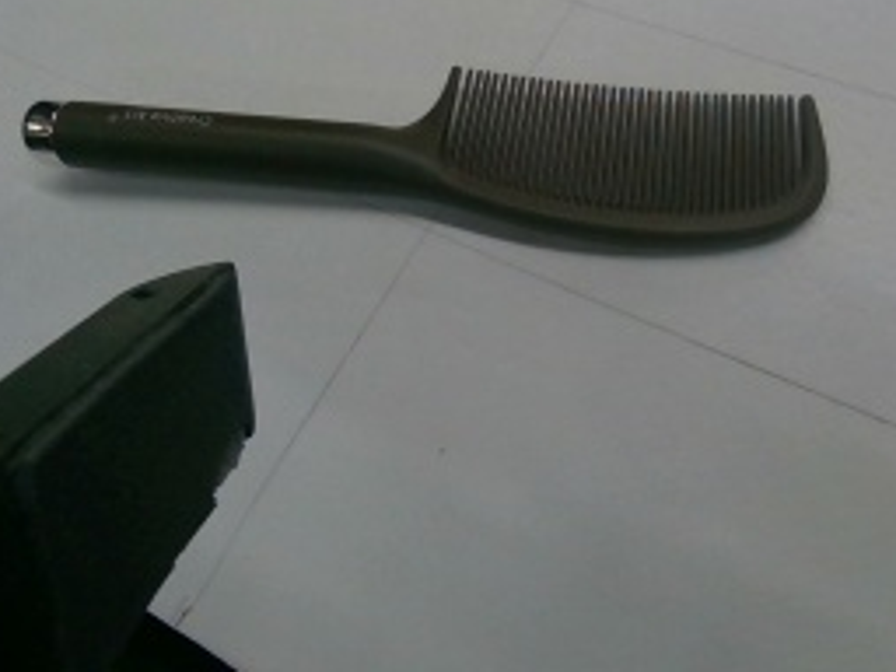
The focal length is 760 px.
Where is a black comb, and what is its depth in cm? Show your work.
Pixel: (509, 155)
Endpoints: (26, 112), (829, 177)
Size in pixels = √((829 - 26)² + (177 - 112)²) = 806 px
Physical size ≈ 22.0 cm
Distance = focal length × physical size / size in pixels = 760 × 22.0 / 806 = 20.7 cm
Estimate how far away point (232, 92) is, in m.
0.235
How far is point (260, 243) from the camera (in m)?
0.209
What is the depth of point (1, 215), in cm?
21.9
